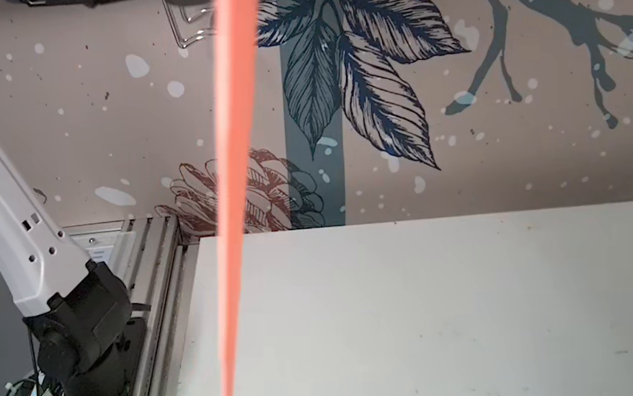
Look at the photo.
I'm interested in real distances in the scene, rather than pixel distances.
I'm wondering how far point column 293, row 22 is from point column 1, row 239. Roughly is fine.
Answer:
444mm
Work out which of point column 293, row 22 and point column 1, row 239 is closer to the camera.
Answer:
point column 1, row 239
Okay, point column 109, row 229 versus point column 389, row 368: which one's closer to the camera?
Answer:
point column 389, row 368
what depth is point column 330, row 351 at
Roughly is fine.
Answer:
543mm
Point column 63, row 45 — depth? Roughly is fine.
Answer:
621mm
